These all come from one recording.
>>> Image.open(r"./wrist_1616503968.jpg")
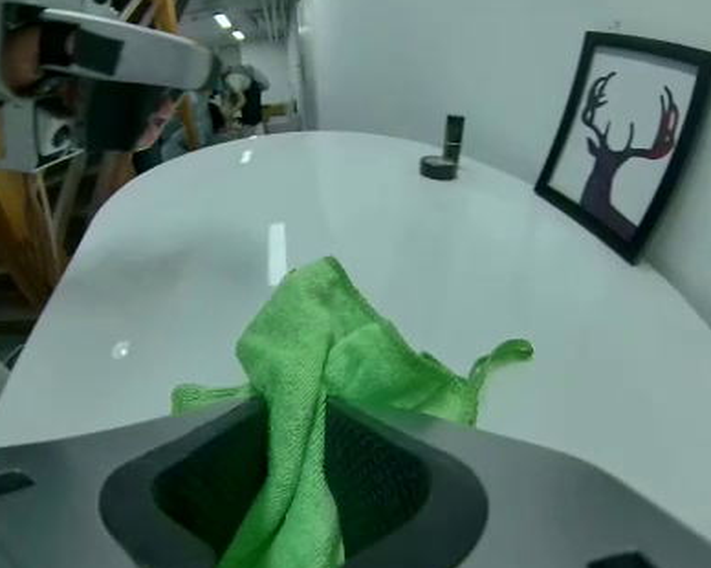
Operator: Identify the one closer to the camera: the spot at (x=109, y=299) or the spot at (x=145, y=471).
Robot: The spot at (x=145, y=471), I think.
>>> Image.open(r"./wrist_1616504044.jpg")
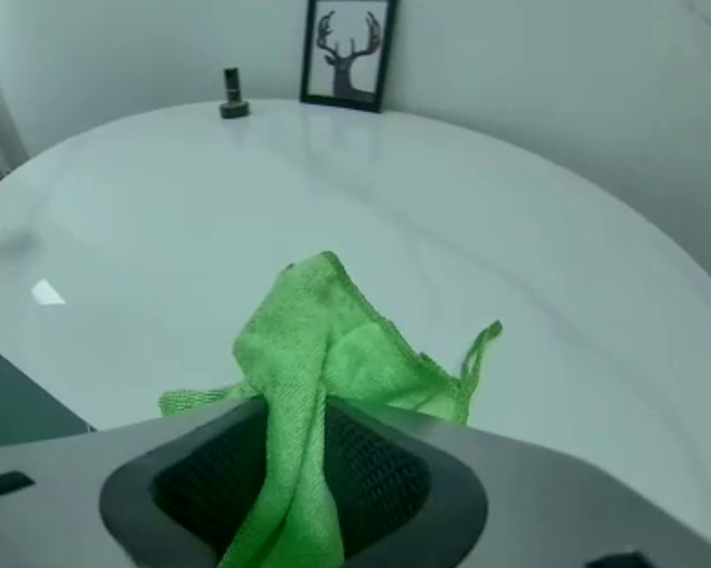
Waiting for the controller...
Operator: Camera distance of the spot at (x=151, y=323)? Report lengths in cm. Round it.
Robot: Roughly 13 centimeters from the viewpoint.
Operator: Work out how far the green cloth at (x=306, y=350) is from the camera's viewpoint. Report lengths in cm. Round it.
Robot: 11 centimeters, roughly.
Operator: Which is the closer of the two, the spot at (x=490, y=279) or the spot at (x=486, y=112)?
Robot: The spot at (x=490, y=279).
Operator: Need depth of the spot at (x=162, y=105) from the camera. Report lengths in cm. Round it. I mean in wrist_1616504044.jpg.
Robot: 53 centimeters from the camera.
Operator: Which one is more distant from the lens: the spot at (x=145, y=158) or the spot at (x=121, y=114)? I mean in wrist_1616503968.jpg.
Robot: The spot at (x=145, y=158), it's more distant.
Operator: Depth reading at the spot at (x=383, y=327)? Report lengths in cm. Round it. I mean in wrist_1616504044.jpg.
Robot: It's about 12 centimeters away.
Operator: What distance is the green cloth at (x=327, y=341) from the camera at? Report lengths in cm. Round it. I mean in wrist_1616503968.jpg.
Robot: 12 centimeters, roughly.
